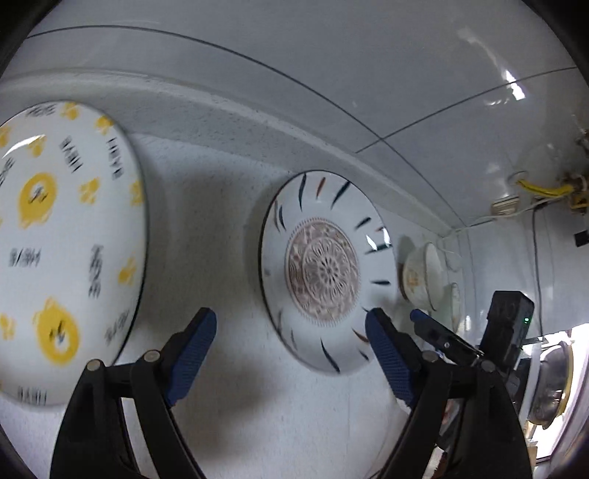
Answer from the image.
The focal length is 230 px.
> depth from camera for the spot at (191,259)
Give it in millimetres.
166 mm
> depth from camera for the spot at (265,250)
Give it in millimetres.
193 mm
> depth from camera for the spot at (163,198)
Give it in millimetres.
157 mm
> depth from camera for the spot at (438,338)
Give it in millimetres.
182 mm
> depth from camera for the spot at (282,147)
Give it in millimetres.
208 mm
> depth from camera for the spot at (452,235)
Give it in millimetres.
626 mm
